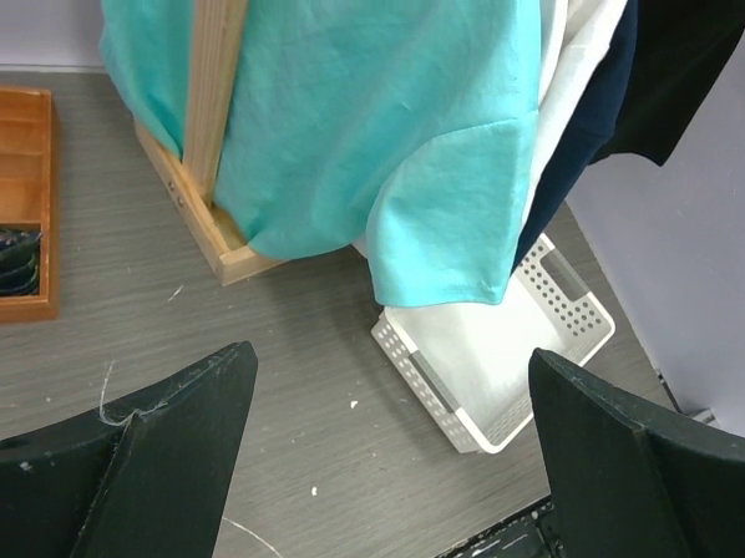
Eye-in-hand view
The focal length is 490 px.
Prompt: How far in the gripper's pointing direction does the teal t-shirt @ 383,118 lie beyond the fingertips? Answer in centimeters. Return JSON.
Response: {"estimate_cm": 22.9}

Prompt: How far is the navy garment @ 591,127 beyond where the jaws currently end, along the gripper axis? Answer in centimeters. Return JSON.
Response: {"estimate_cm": 23.2}

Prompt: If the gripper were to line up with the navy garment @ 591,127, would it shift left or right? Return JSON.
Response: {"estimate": "right"}

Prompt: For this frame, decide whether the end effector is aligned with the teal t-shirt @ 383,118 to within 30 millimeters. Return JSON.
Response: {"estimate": false}

